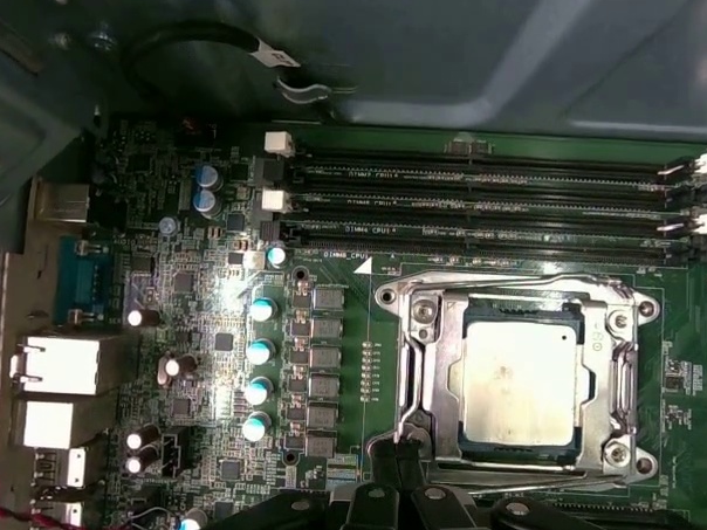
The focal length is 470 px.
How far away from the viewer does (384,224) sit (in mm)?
170

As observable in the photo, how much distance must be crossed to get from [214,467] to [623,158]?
18.7 cm

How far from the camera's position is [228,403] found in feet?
0.543

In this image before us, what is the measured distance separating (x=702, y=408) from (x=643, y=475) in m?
0.033

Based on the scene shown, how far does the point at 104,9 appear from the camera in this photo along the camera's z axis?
0.111m

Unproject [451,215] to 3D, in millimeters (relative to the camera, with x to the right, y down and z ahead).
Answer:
(35, -18, 169)

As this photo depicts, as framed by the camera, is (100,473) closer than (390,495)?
No

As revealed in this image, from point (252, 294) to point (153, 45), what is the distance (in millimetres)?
86

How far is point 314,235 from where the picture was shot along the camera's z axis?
6.61 inches

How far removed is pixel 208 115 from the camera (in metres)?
0.171

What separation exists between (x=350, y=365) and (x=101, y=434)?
0.091 m

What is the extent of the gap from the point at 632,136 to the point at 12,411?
0.749 ft

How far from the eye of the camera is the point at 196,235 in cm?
17.1

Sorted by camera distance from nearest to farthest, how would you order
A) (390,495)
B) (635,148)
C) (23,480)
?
(390,495)
(23,480)
(635,148)

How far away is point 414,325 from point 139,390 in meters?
0.103

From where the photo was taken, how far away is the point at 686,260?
6.24 inches

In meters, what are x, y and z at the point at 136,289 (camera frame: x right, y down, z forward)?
(-0.080, 0.009, 0.169)

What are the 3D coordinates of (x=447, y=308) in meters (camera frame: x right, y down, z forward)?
(0.033, 0.015, 0.162)

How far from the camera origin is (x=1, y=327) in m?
0.132

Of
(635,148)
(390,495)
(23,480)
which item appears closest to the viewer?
(390,495)

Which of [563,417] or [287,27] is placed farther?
[563,417]

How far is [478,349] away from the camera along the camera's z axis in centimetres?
16.0
